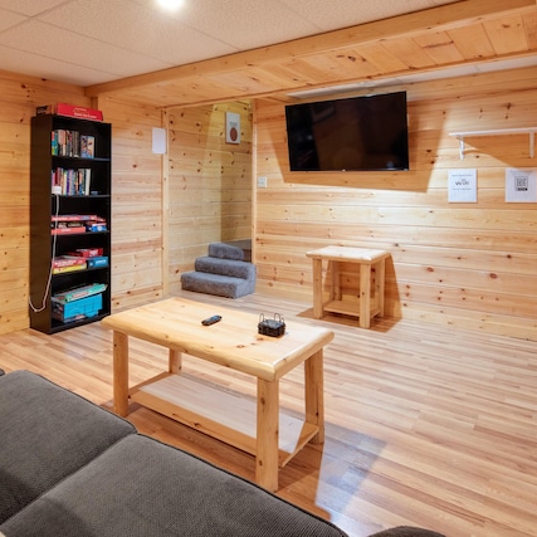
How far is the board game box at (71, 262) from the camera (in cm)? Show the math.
Endpoints: (53, 262), (86, 260)
Physical size ≈ 29.5 cm
Size in pixels = sqrt((86 - 53)^2 + (262 - 260)^2) = 33 px
Focal length ≈ 460 px
Distance from the camera = focal length * physical size / size in pixels = 460 * 29.5 / 33 = 411.2 cm
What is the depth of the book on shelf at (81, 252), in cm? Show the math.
Endpoints: (63, 254), (104, 252)
Physical size ≈ 38.8 cm
Size in pixels = sqrt((104 - 63)^2 + (254 - 252)^2) = 41 px
Distance from the camera = focal length * physical size / size in pixels = 460 * 38.8 / 41 = 435.3 cm
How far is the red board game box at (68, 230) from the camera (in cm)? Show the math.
Endpoints: (51, 230), (86, 230)
Physical size ≈ 30.3 cm
Size in pixels = 86 - 51 = 35 px
Distance from the camera = focal length * physical size / size in pixels = 460 * 30.3 / 35 = 398.2 cm
